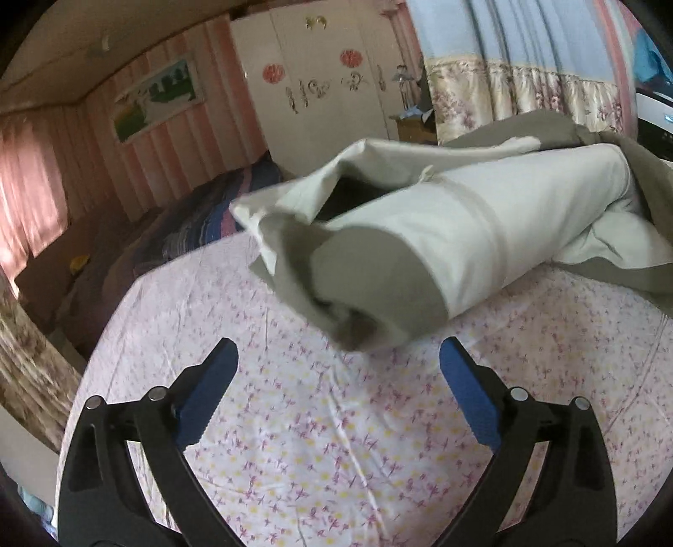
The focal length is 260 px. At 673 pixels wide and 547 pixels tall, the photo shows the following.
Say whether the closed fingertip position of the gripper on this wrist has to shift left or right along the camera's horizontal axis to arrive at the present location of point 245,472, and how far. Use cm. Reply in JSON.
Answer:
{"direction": "left", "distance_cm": 5.8}

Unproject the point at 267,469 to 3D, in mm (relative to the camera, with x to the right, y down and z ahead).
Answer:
(-43, 124, 122)

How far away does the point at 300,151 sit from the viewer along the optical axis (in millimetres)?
2343

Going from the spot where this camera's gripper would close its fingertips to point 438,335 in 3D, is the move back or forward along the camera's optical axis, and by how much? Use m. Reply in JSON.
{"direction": "forward", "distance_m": 0.046}

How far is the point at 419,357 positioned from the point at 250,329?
154mm

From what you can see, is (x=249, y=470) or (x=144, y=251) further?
(x=144, y=251)

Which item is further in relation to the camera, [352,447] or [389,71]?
[389,71]

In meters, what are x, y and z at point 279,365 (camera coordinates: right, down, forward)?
(-0.045, 0.076, 0.194)

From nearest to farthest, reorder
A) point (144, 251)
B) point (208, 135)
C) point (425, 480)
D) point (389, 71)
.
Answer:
point (425, 480) → point (144, 251) → point (389, 71) → point (208, 135)

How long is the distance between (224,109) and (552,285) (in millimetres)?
3234

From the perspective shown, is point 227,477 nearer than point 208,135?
Yes

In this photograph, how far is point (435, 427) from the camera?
123 mm

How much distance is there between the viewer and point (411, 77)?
65.40 inches

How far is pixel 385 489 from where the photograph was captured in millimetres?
101

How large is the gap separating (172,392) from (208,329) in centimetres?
20.1

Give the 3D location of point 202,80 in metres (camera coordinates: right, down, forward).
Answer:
(-1.538, -2.169, 2.094)

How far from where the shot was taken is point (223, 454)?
0.13 metres

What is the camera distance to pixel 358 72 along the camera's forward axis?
202.2cm

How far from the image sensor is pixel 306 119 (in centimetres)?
218.8

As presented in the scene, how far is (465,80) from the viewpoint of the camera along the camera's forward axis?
0.40 metres

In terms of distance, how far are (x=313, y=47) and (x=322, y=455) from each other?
110.21 inches

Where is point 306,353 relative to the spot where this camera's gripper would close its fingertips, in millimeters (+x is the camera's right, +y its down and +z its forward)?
(-23, 31, 66)

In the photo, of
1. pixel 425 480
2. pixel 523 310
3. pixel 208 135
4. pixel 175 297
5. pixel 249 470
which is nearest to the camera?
pixel 425 480

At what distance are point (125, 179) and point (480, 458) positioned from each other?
3816mm

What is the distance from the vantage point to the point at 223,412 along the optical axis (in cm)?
16.4

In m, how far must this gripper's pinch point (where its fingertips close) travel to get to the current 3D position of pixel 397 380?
0.06

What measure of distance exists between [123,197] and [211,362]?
378.7cm
